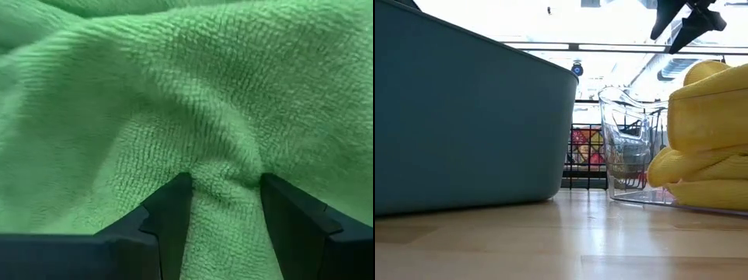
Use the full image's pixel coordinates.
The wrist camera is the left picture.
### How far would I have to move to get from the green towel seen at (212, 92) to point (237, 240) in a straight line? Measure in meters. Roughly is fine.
0.06 meters

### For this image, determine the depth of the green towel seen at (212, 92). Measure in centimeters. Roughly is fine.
9 centimeters

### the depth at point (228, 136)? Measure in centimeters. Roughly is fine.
10 centimeters

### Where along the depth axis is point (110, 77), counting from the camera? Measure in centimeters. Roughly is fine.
9 centimeters

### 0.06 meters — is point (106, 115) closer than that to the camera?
no

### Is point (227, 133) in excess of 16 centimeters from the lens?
no

